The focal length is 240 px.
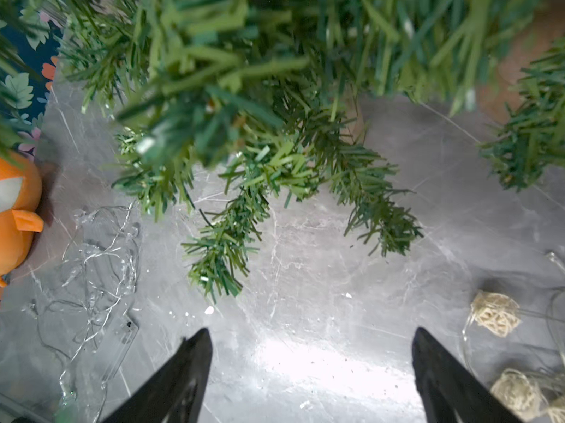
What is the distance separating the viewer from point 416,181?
0.231m

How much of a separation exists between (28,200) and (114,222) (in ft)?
0.586

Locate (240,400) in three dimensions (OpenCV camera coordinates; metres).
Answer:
(-0.045, 0.198, 0.278)

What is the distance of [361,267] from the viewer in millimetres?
242

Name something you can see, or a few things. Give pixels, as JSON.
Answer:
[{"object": "separate ball string", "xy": [494, 319]}]

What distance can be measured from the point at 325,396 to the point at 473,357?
0.142 meters

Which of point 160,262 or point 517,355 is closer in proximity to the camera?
point 517,355

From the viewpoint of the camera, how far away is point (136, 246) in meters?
0.383

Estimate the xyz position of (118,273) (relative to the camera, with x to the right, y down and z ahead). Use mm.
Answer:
(-246, 88, 390)

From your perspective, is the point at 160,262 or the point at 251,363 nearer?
the point at 251,363

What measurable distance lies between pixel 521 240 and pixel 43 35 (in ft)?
3.084

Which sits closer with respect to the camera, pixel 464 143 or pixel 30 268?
pixel 464 143

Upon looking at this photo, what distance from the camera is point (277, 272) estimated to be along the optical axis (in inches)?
11.04

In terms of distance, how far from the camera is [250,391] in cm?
27.5

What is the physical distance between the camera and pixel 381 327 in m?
0.226

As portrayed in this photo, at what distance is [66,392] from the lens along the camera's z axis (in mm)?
400

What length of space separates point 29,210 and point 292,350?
517 mm

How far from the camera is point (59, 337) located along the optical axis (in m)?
0.426
